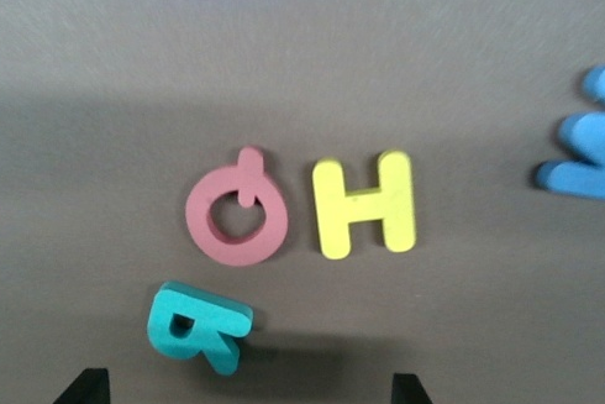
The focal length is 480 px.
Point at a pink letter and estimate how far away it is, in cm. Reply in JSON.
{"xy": [243, 178], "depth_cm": 14.5}
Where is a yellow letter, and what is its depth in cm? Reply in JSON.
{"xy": [389, 203], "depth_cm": 14.3}
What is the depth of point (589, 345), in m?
0.161
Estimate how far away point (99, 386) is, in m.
0.142
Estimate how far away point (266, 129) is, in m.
0.148
